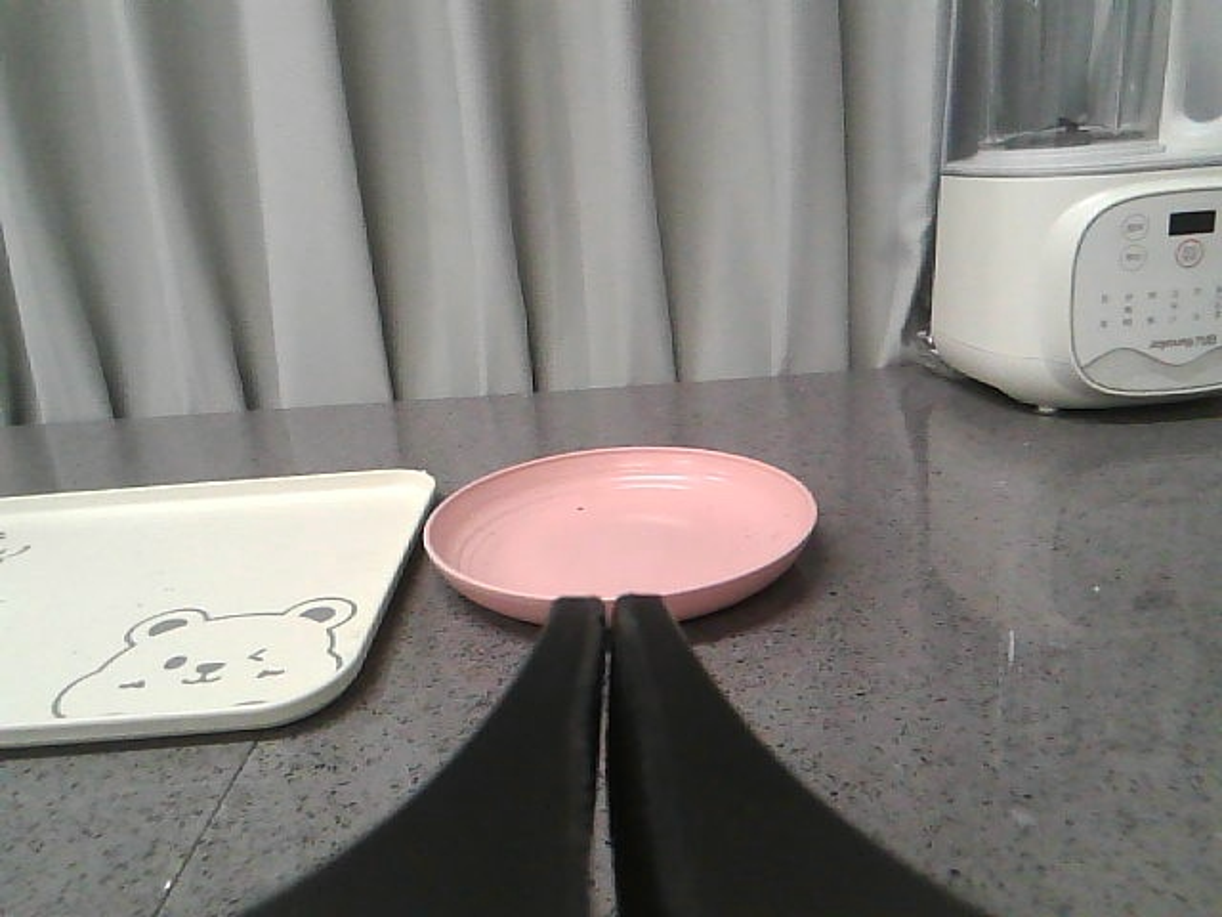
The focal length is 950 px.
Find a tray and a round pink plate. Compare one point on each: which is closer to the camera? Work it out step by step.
Tray: at (214, 606), depth ≈ 46.7 cm
Round pink plate: at (690, 526), depth ≈ 51.8 cm
Depths: 46.7 < 51.8
Closer to the camera: tray
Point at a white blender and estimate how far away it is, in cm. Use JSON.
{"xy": [1079, 199], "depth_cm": 61.6}
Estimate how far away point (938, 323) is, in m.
0.77
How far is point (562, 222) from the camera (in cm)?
83.7
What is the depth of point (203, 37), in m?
0.78
